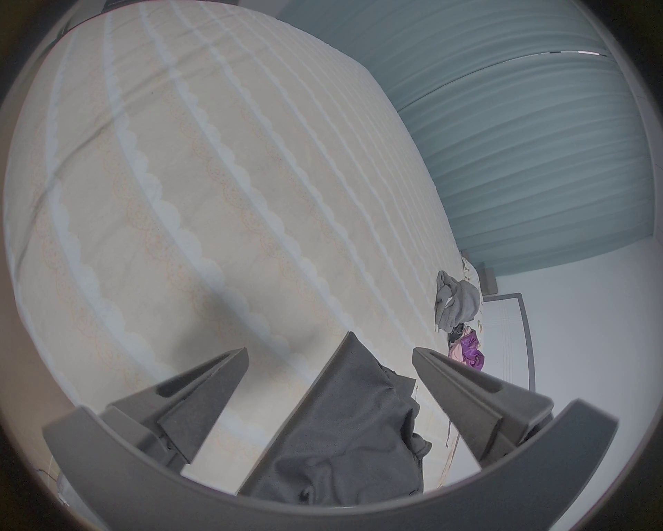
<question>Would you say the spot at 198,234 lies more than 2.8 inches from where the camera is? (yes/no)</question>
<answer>yes</answer>
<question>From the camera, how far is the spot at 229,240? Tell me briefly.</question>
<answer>It's 5 inches away.</answer>
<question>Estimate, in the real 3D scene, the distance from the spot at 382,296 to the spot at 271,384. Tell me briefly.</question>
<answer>Best guess: 8 inches.</answer>
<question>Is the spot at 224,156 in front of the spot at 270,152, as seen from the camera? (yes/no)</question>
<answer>yes</answer>
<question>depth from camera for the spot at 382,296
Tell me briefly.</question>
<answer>It's roughly 11 inches from the lens.</answer>
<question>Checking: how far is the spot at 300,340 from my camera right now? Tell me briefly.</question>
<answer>The camera is 7 inches from the spot at 300,340.</answer>
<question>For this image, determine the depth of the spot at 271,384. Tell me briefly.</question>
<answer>The spot at 271,384 sits about 5 inches away.</answer>
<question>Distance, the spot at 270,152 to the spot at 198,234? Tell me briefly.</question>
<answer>Just about 5 inches.</answer>
